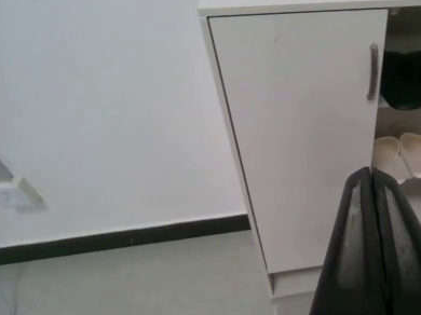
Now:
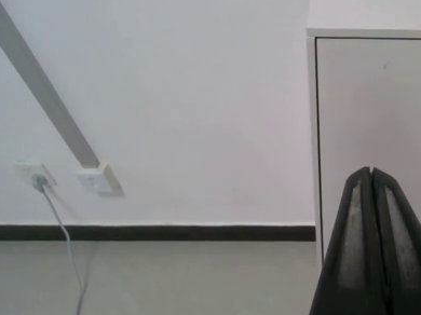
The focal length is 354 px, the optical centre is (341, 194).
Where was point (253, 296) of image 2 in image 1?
[200, 288]
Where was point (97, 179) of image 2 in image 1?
[13, 193]
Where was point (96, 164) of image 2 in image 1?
[10, 177]
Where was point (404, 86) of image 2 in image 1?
[295, 57]
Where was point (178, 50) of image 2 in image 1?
[83, 48]
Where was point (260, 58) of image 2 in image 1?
[170, 51]
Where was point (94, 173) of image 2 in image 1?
[8, 186]
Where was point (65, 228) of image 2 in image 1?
out of view
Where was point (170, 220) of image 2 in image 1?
[102, 228]
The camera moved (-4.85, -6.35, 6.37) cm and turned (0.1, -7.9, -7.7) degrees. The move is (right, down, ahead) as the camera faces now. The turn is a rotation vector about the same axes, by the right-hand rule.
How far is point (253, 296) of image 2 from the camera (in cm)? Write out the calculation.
In image 1: (200, 288)
Lens distortion: small
Without the rotation = (200, 288) rotated by (-0.1, 7.9, 7.7) degrees = (243, 269)
Shift in y = 269 - 296 = -27 px
Pixels from centre = 269 - 194 = 75 px
Depth = (focal length × move down - pixels from centre × move ahead) / shift = (354 × (-6.35) - 75 × 6.37) / (-27) = (-2247.9 - 477.75) / (-27) = -2725.65 / (-27) = 101.0 cm
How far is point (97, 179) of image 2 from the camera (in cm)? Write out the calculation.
In image 1: (13, 193)
Lens distortion: small
Without the rotation = (13, 193) rotated by (-0.1, 7.9, 7.7) degrees = (96, 157)
Shift in y = 157 - 179 = -22 px
Pixels from centre = 157 - 194 = -37 px
Depth = (focal length × move down - pixels from centre × move ahead) / shift = (354 × (-6.35) - (-37) × 6.37) / (-22) = (-2247.9 - (-235.69)) / (-22) = -2012.21 / (-22) = 91.5 cm
